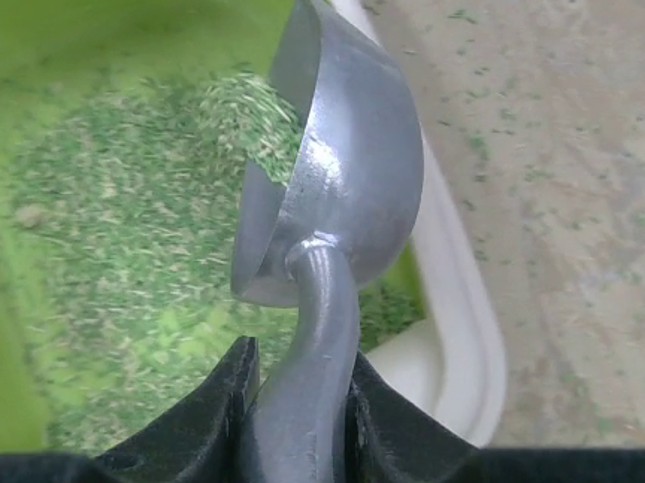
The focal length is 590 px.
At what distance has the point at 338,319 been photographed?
0.119 meters

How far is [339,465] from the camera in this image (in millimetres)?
91

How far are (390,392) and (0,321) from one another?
32.4 cm

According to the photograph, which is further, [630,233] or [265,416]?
[630,233]

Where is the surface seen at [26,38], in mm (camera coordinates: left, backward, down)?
(187, -370, -128)

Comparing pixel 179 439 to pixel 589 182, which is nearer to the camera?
pixel 179 439

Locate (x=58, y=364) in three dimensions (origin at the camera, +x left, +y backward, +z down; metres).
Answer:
(0.163, -0.351, 0.076)

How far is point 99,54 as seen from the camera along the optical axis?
384 millimetres

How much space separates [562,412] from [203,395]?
0.342 meters

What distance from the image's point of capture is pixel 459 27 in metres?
0.418

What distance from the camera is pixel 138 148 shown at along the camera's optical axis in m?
0.374

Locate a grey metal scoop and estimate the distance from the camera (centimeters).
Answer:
(342, 173), 13.8 centimeters

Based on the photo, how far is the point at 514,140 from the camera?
408 mm

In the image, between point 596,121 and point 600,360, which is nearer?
point 600,360

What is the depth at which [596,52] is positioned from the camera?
16.73 inches

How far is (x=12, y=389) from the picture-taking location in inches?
13.33

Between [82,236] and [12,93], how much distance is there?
105 millimetres

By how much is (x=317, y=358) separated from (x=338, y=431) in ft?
0.053
